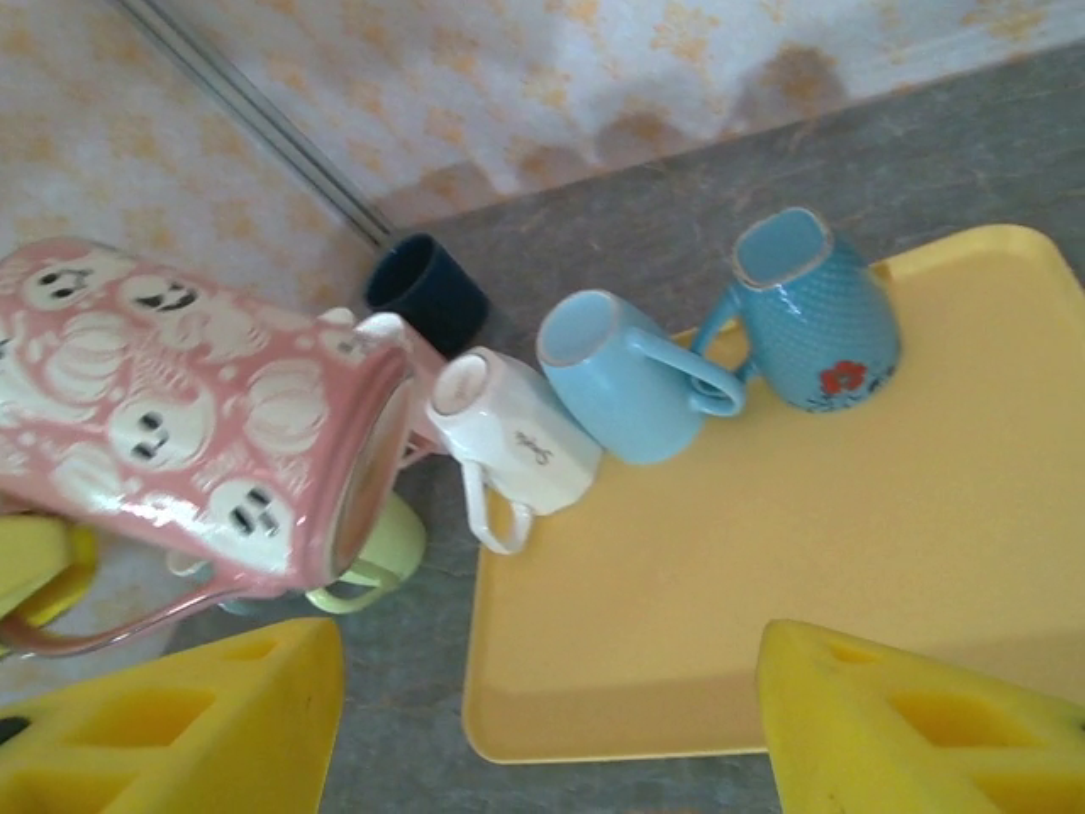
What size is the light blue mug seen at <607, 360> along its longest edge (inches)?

5 in

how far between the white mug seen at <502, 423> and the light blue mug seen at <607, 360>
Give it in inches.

3 in

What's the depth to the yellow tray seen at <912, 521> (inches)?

13 in

